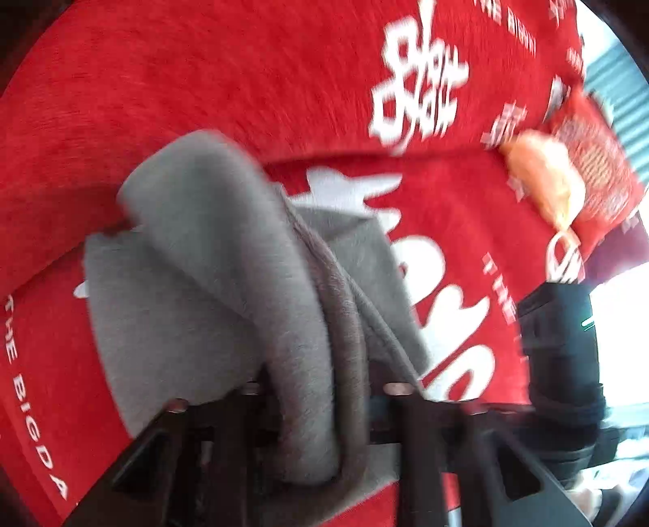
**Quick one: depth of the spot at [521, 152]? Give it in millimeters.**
362

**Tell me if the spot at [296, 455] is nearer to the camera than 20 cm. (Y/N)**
Y

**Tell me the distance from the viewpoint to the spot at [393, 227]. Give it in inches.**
9.3

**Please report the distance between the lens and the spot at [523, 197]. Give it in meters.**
0.368

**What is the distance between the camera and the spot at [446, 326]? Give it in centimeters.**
21.7

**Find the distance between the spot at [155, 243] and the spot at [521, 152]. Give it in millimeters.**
619

